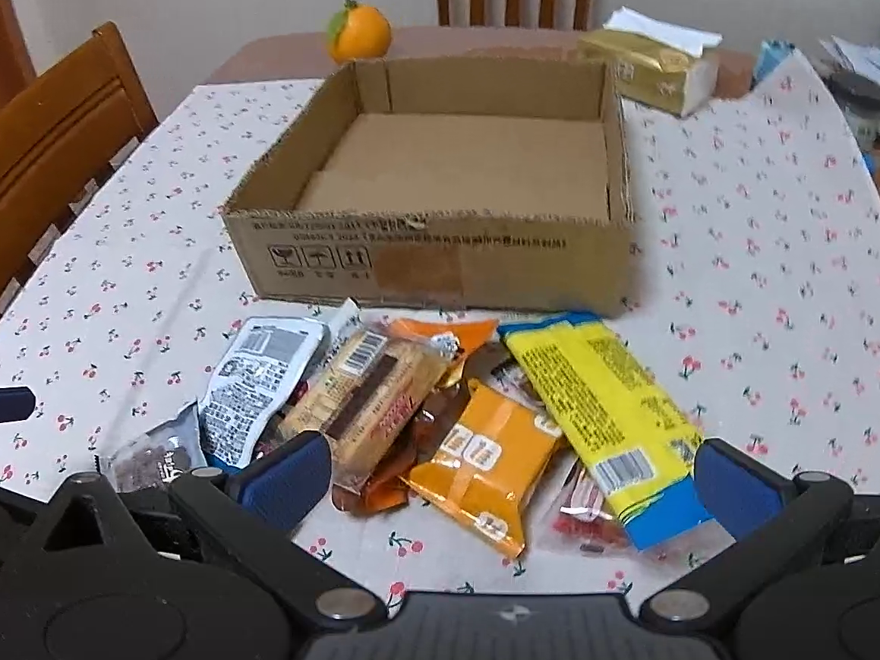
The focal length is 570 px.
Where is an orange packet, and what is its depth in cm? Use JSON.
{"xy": [489, 461], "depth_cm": 26.6}
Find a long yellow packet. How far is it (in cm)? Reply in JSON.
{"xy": [637, 444], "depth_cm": 25.6}
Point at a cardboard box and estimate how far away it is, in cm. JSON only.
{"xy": [464, 180], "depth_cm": 44.4}
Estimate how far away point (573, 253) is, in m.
0.321
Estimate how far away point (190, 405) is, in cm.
29.0
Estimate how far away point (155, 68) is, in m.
1.428
